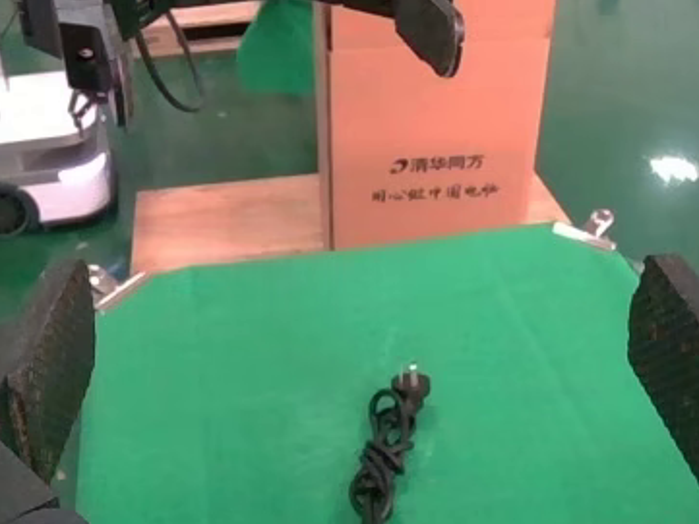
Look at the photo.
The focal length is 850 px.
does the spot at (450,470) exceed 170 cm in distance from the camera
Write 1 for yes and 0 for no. 0
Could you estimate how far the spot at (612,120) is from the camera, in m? Around 2.247 m
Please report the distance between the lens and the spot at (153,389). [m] Around 0.759 m
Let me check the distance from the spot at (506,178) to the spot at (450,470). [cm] Around 96.5 cm
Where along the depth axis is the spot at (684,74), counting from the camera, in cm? Around 245.3 cm
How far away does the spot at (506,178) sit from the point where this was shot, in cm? Around 156.8 cm
